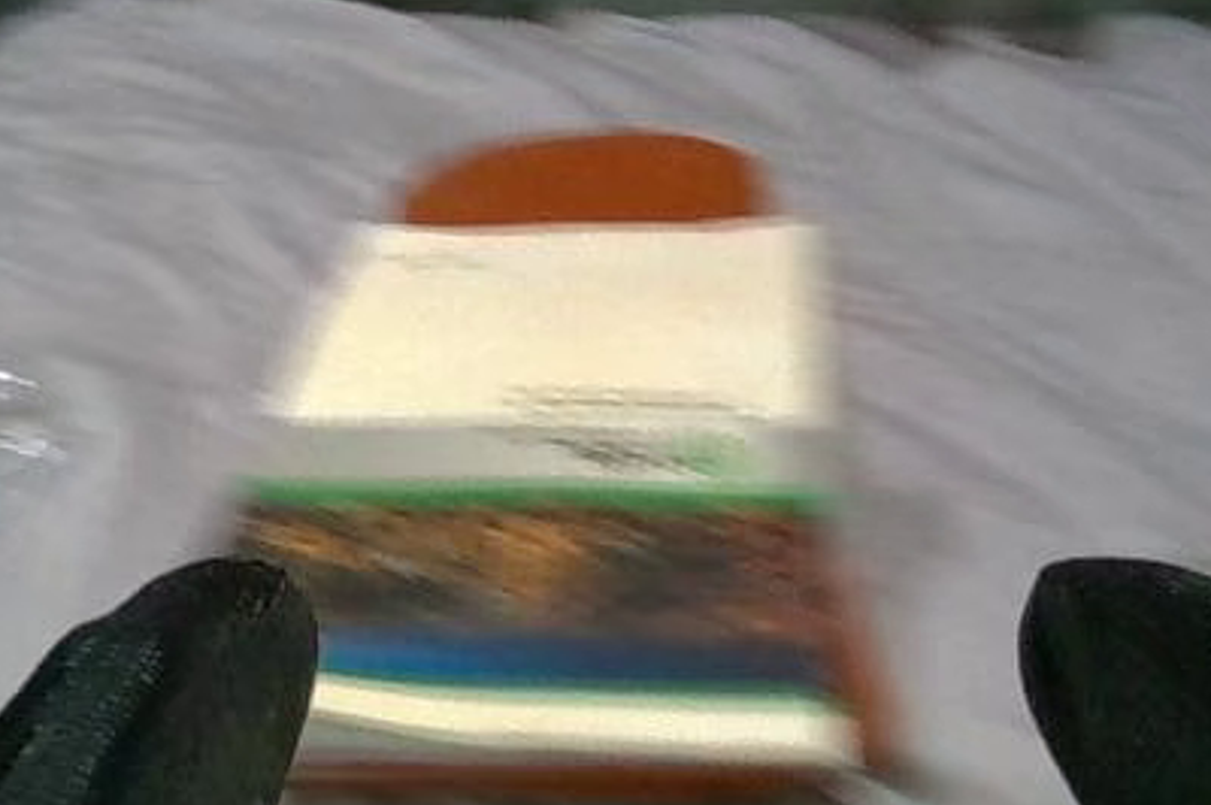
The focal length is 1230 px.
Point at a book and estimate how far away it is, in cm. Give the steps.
Position in the image: (543, 479)
Edges: (243, 512), (833, 502)
Apparent size = √((833 - 243)² + (512 - 502)²) = 590 px
Physical size ≈ 19.3 cm
Depth = focal length × physical size / apparent size = 1230 × 19.3 / 590 = 40.2 cm
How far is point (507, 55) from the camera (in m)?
1.040
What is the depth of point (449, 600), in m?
0.370
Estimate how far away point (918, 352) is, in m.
0.674
